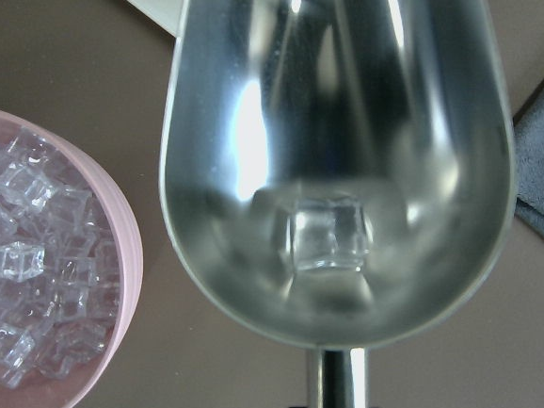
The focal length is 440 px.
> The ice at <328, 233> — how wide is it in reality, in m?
About 0.026 m across.
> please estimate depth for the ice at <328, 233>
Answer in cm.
14.1 cm or so.
